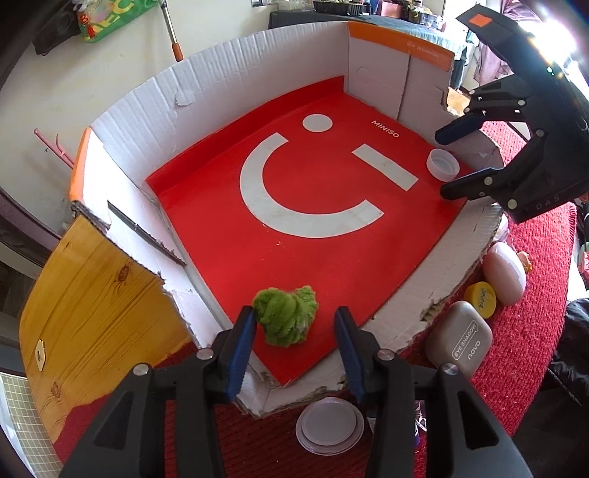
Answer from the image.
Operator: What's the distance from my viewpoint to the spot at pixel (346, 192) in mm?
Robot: 177
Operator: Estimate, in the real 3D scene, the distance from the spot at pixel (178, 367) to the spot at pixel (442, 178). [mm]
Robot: 233
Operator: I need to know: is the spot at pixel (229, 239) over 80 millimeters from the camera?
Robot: Yes.
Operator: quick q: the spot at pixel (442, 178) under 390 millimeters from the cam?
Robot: Yes.
